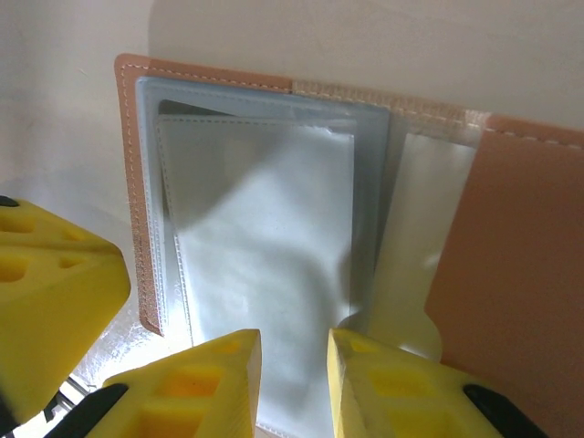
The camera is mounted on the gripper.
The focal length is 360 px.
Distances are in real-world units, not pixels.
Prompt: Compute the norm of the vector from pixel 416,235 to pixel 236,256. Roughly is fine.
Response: They're about 0.05 m apart.

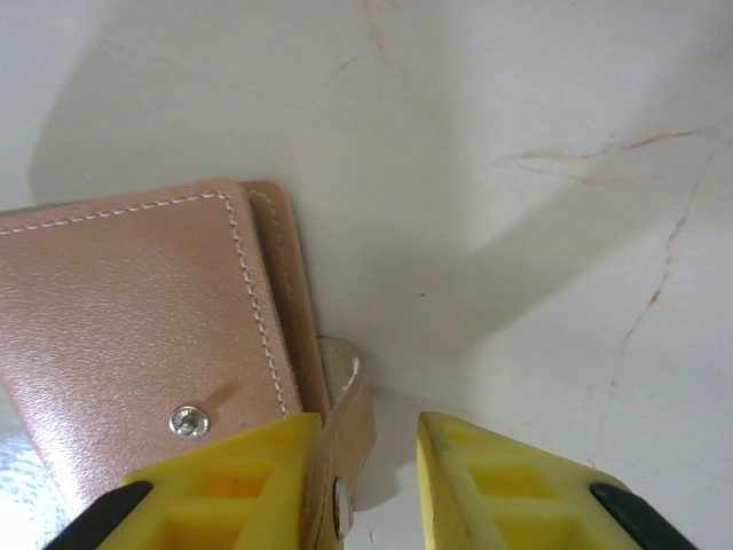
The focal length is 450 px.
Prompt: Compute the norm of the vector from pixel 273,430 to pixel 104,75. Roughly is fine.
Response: They're about 0.08 m apart.

